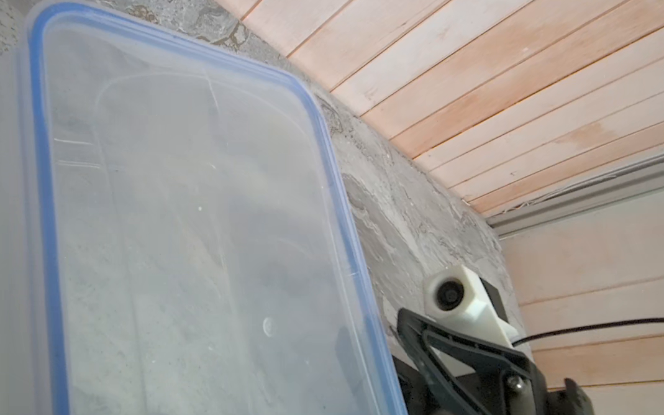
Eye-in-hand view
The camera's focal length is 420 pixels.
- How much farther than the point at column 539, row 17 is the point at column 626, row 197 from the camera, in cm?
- 28.0 cm
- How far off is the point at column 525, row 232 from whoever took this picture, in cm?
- 83.1 cm
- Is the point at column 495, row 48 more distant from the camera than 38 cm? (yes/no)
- yes
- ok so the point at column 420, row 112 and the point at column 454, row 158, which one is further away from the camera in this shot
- the point at column 454, row 158
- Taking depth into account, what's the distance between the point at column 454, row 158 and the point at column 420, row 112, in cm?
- 12.9 cm
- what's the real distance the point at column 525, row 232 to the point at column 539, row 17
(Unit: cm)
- 42.5 cm
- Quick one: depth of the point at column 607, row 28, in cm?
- 52.1 cm
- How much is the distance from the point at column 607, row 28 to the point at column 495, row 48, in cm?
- 11.1 cm
